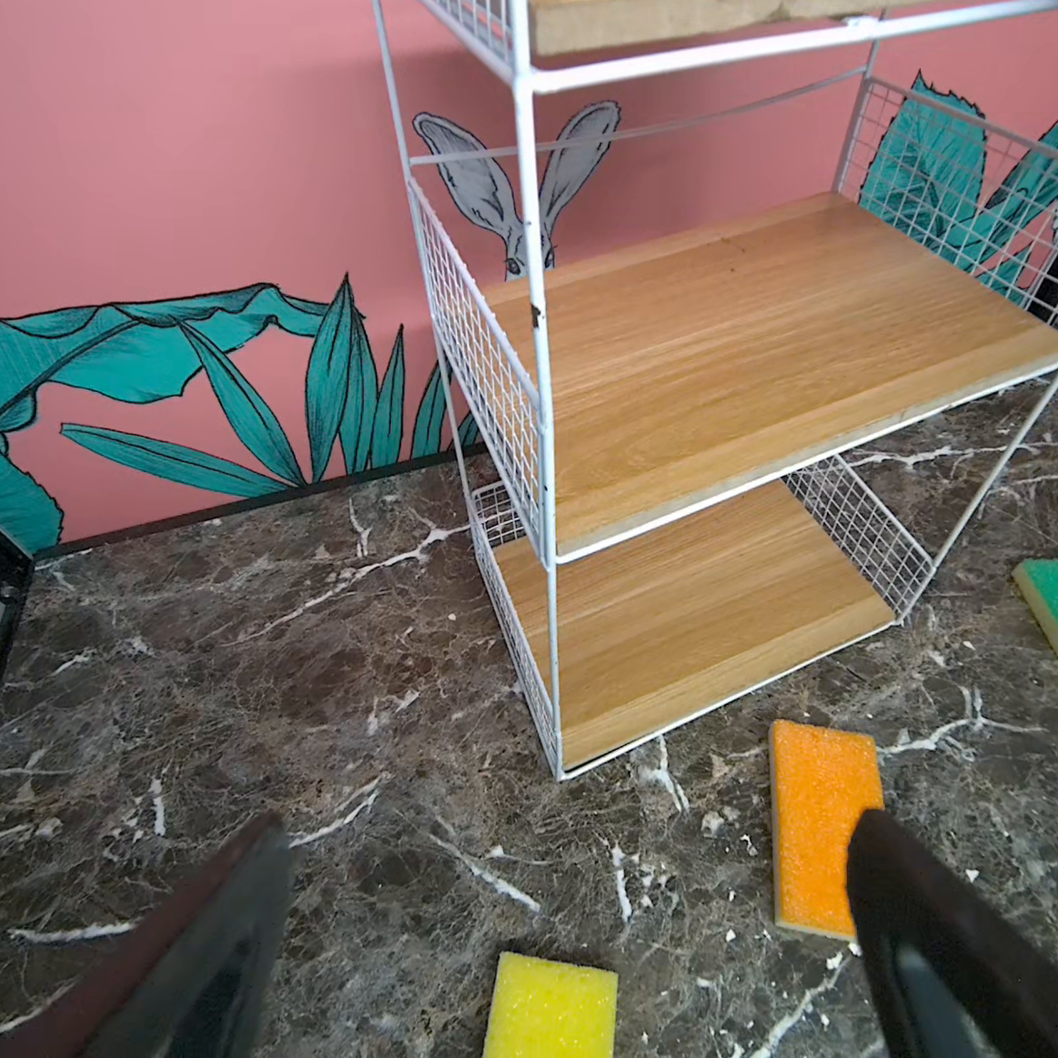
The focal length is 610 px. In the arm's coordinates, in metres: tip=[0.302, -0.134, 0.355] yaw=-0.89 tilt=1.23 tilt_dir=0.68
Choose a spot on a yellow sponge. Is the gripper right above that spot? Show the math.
Yellow sponge: pixel (554, 1002)
Going straight down, the gripper lands at: (567, 1051)
Gap right in the picture ~ -0.007 m
Gap up in the picture ~ 0.018 m
Picture right, in the arm's axes = (cos(yaw), sin(yaw)) = (cos(-0.89), sin(-0.89)) = (0.629, -0.777)
Picture up, in the arm's axes = (-sin(yaw), cos(yaw)) = (0.777, 0.629)
Move = gap right * picture right + gap up * picture up = -0.007 * (0.629, -0.777) + 0.018 * (0.777, 0.629) = (0.010, 0.017) m
Target = tip + move = (0.302, -0.134) + (0.010, 0.017) = (0.312, -0.117) m
Distance to move = sqrt(0.010**2 + 0.017**2) = 0.01972 m
Lined up (within 0.02 m)? 0.01972 < 0.02, so yes
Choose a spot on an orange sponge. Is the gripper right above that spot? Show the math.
Orange sponge: pixel (827, 787)
Going straight down, the gripper lands at: (567, 1051)
Gap right in the picture ~ 0.175 m
Gap up in the picture ~ 0.121 m
Picture right, in the arm's axes = (cos(yaw), sin(yaw)) = (cos(-0.89), sin(-0.89)) = (0.629, -0.777)
Picture up, in the arm's axes = (-sin(yaw), cos(yaw)) = (0.777, 0.629)
Move = gap right * picture right + gap up * picture up = 0.175 * (0.629, -0.777) + 0.121 * (0.777, 0.629) = (0.204, -0.060) m
Target = tip + move = (0.302, -0.134) + (0.204, -0.060) = (0.506, -0.194) m
Distance to move = sqrt(0.204**2 + (-0.060)**2) = 0.213 m
Lined up (within 0.02 m)? 0.213 >= 0.02, so no
